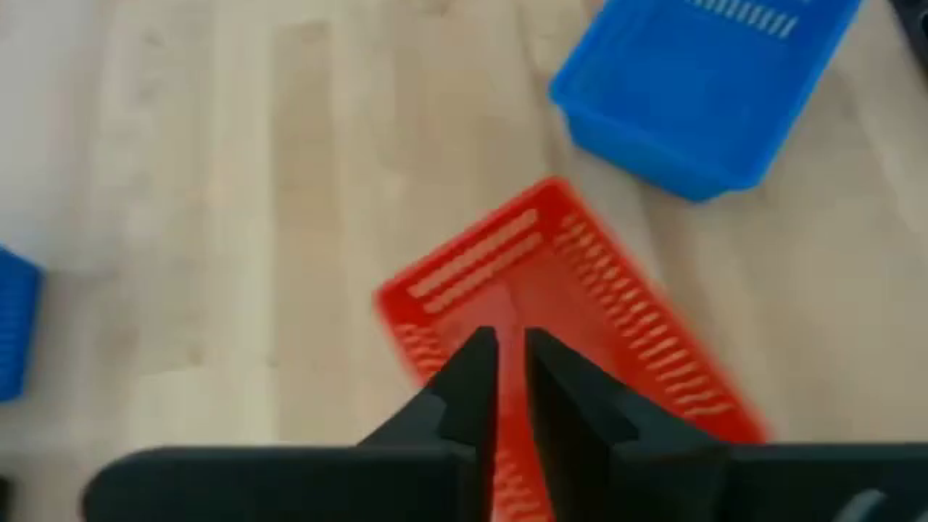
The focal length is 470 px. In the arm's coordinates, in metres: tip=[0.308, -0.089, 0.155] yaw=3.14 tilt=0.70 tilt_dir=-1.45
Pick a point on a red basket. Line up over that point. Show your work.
Red basket: pixel (532, 270)
Spot straight below the gripper: (518, 396)
Gap right in the image ≈ 0.011 m
Gap up in the image ≈ 0.072 m
Image right, in the arm's axes = (cos(yaw), sin(yaw)) = (cos(3.14), sin(3.14)) = (-1.000, 0.002)
Image up, in the arm's axes = (-sin(yaw), cos(yaw)) = (-0.002, -1.000)
Move = gap right × image right + gap up × image up = 0.011 × (-1.000, 0.002) + 0.072 × (-0.002, -1.000) = (-0.011, -0.072) m
Target = tip + move = (0.308, -0.089) + (-0.011, -0.072) = (0.297, -0.161) m
Distance to move = √((-0.011)² + (-0.072)²) = 0.073 m
Already lined up (within 0.02 m)? 0.073 ≥ 0.02, so no
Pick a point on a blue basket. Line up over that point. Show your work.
Blue basket: pixel (21, 277)
Spot straight below the gripper: (518, 396)
Gap right in the image ≈ -0.320 m
Gap up in the image ≈ 0.077 m
Image right, in the arm's axes = (cos(yaw), sin(yaw)) = (cos(3.14), sin(3.14)) = (-1.000, 0.002)
Image up, in the arm's axes = (-sin(yaw), cos(yaw)) = (-0.002, -1.000)
Move = gap right × image right + gap up × image up = -0.320 × (-1.000, 0.002) + 0.077 × (-0.002, -1.000) = (0.320, -0.078) m
Target = tip + move = (0.308, -0.089) + (0.320, -0.078) = (0.628, -0.167) m
Distance to move = √(0.320² + (-0.078)²) = 0.329 m
Already lined up (within 0.02 m)? 0.329 ≥ 0.02, so no
